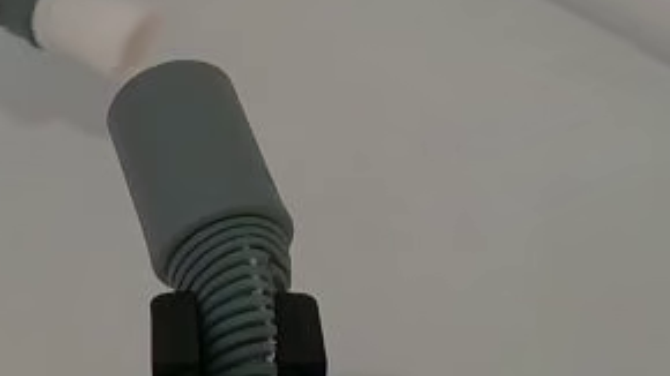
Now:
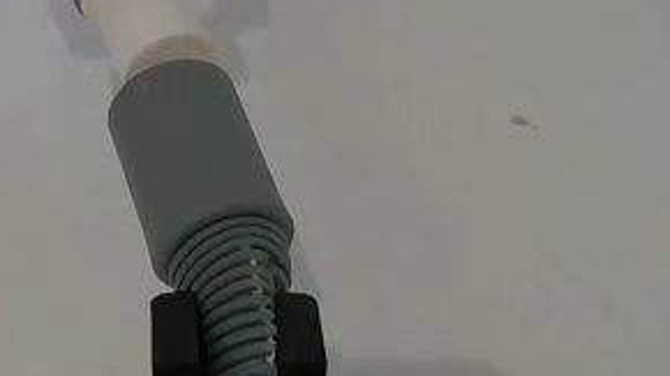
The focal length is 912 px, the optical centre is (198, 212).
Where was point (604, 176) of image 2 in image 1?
[321, 170]
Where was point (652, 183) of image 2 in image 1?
[367, 168]
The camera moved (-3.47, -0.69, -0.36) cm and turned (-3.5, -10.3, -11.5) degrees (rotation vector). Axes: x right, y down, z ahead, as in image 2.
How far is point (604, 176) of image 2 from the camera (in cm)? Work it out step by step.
Match in image 1: (321, 170)
Lens distortion: small
With the camera's turn undone = (321, 170) rotated by (3.5, 10.3, 11.5) degrees = (506, 155)
Shift in x = 506 - 604 = -98 px
Pixels from centre = 506 - 198 = 308 px
Depth = (focal length * move right - pixels from centre * move ahead) / shift = (912 * (-3.47) - 308 * (-0.36)) / (-98) = (-3164.64 - (-110.88)) / (-98) = -3053.76 / (-98) = 31.2 cm
